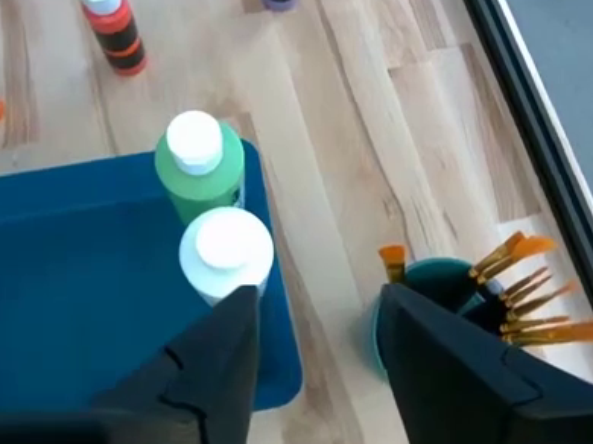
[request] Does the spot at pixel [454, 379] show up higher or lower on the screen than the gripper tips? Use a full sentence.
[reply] In the camera image, the spot at pixel [454, 379] appears lower than the gripper tips.
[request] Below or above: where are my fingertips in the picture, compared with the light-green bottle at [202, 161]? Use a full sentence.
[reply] The fingertips appear below the light-green bottle at [202, 161] in the picture.
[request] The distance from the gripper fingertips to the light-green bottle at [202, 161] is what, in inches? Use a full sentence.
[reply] From the fingertips, the distance to the light-green bottle at [202, 161] comes to 6.2 inches.
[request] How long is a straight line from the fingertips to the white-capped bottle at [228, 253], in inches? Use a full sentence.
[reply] Measured at the fingertips, my distance to the white-capped bottle at [228, 253] is 5.1 inches.
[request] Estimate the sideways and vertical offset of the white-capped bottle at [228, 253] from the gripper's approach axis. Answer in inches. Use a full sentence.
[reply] The alignment correction needed for the white-capped bottle at [228, 253] in the gripper's frame is 1.4 inches left and 1.5 inches down.
